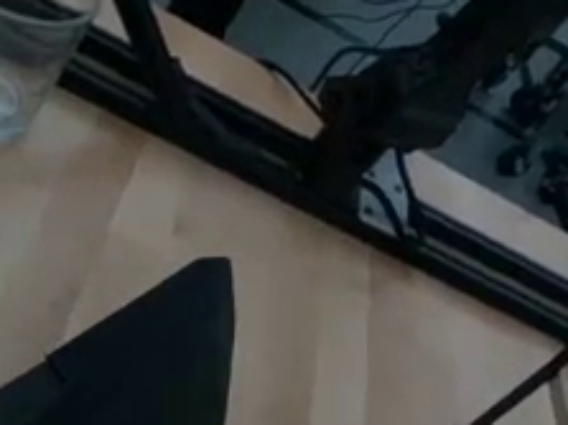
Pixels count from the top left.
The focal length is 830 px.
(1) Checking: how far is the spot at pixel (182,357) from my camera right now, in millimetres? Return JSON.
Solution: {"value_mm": 83}
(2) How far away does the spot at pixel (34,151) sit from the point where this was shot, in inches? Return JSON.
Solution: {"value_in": 24.0}
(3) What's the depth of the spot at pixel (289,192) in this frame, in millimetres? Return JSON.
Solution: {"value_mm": 713}
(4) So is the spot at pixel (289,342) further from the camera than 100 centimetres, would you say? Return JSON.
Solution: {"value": false}
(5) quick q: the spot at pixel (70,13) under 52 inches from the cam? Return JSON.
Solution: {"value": true}
